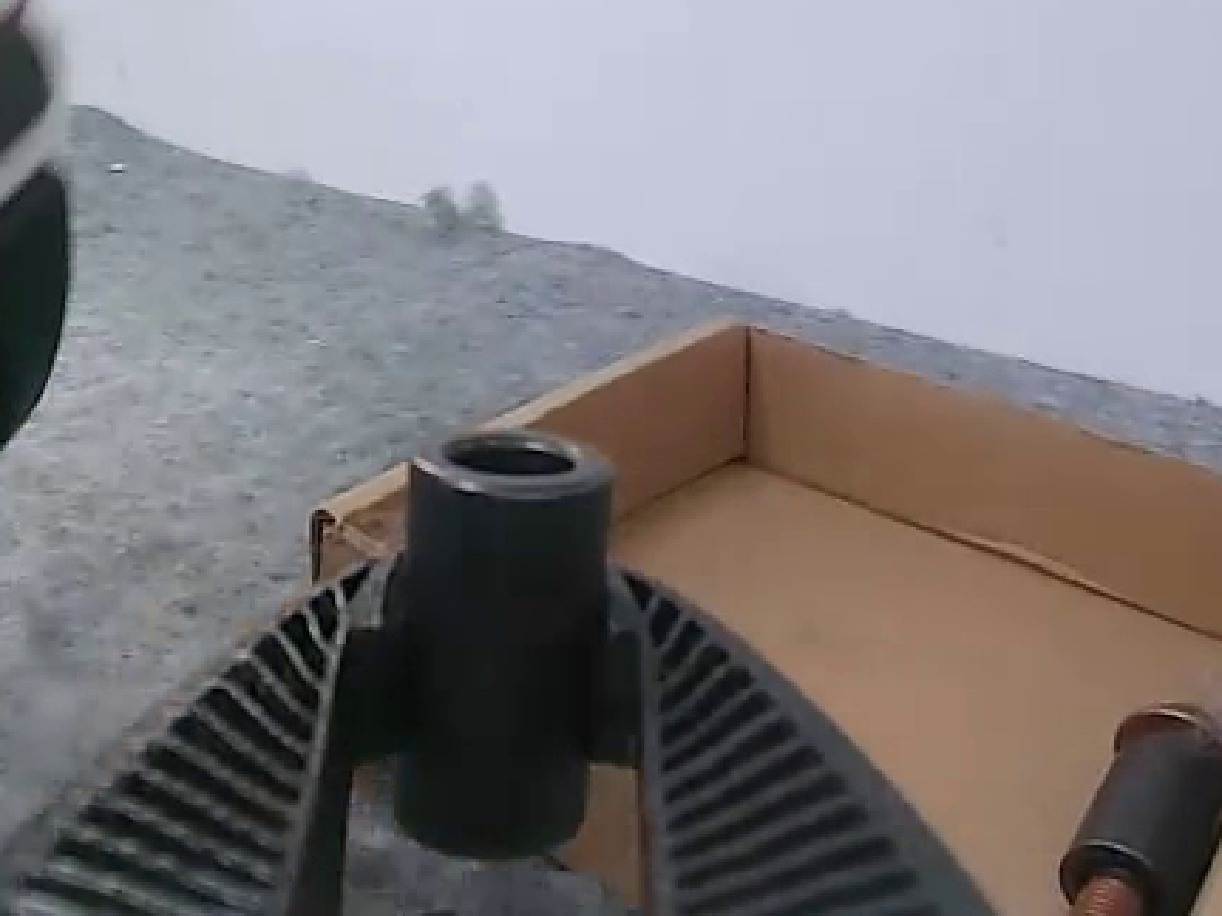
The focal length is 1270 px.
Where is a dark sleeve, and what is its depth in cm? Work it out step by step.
Position in the image: (500, 710)
Edge pixels: (491, 429), (491, 857)
Size in the image = 857 - 429 = 428 px
Physical size ≈ 3.8 cm
Distance = focal length · physical size / size in the image = 1270 · 3.8 / 428 = 11.3 cm
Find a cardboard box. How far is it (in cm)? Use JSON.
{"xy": [1007, 469], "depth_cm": 30.7}
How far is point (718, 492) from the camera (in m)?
0.34
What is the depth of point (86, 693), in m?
0.26
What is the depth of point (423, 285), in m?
0.48
